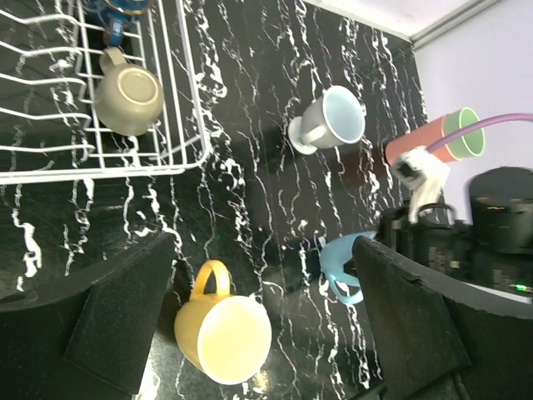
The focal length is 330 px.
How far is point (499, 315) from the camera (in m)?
0.062
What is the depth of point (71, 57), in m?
0.364
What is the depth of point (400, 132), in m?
0.718
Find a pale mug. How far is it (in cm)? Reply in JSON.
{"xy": [331, 132], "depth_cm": 45.2}
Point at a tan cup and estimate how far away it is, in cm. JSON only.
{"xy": [128, 96], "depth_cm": 31.7}
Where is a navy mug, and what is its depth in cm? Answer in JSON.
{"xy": [115, 16], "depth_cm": 33.6}
